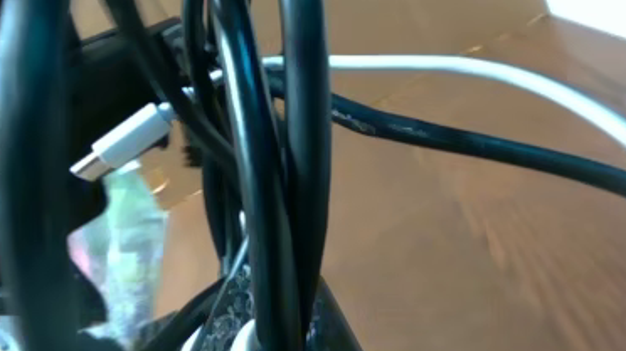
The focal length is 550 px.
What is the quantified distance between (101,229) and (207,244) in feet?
1.064

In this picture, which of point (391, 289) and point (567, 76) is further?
point (567, 76)

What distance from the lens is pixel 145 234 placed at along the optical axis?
110.3cm

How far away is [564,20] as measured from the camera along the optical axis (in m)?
0.951

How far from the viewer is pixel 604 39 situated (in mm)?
844

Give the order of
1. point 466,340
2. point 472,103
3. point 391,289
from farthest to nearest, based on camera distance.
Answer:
1. point 472,103
2. point 391,289
3. point 466,340

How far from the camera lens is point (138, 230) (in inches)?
43.20

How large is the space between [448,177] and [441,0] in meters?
0.381

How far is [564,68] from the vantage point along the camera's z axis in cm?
83.4

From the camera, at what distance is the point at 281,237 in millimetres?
74

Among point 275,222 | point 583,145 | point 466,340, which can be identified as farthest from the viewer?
point 583,145

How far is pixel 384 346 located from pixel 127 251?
2.330 feet

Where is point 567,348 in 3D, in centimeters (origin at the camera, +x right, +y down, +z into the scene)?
(20.9, 14.2, 48.4)

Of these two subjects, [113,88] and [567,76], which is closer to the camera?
[113,88]

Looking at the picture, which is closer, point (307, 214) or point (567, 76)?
point (307, 214)

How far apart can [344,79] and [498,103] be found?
28.5 centimetres

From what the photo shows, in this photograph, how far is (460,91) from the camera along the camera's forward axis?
91.5 cm

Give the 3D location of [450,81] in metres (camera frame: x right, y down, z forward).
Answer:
(0.237, -0.166, 0.964)

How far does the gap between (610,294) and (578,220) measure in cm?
10.2

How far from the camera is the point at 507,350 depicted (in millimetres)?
509

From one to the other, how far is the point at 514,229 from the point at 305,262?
58.5 cm

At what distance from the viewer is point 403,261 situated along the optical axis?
2.151ft

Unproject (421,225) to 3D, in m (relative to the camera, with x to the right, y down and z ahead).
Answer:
(0.131, 0.060, 0.691)
